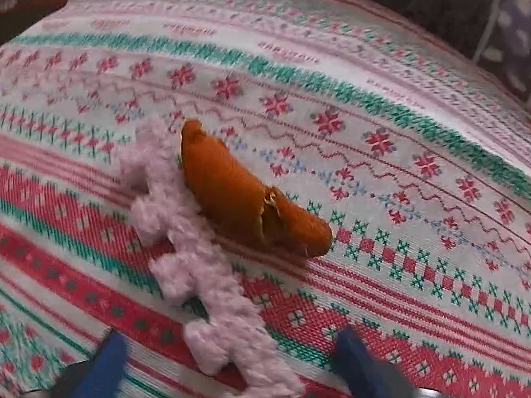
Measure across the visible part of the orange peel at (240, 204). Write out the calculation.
Actual span ≈ 2.6 cm
Edges: (220, 231), (261, 180)
Span in the image = √((261 - 220)² + (231 - 180)²) = 65 px
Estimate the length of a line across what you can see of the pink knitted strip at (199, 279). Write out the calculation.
Actual span ≈ 2.7 cm
Edges: (164, 298), (230, 263)
Span in the image = √((230 - 164)² + (298 - 263)²) = 75 px
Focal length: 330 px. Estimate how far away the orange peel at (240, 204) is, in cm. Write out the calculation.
Distance from the camera = focal length × actual span / span in the image = 330 × 2.6 / 65 = 13.2 cm
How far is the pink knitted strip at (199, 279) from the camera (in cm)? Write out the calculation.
Distance from the camera = focal length × actual span / span in the image = 330 × 2.7 / 75 = 11.9 cm
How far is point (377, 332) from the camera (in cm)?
11.7
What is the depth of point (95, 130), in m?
0.159
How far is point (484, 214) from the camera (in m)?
0.135
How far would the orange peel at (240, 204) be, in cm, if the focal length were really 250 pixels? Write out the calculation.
Distance from the camera = focal length × actual span / span in the image = 250 × 2.6 / 65 = 10.0 cm
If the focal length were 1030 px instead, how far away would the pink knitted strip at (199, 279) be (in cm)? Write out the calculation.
Distance from the camera = focal length × actual span / span in the image = 1030 × 2.7 / 75 = 37.1 cm
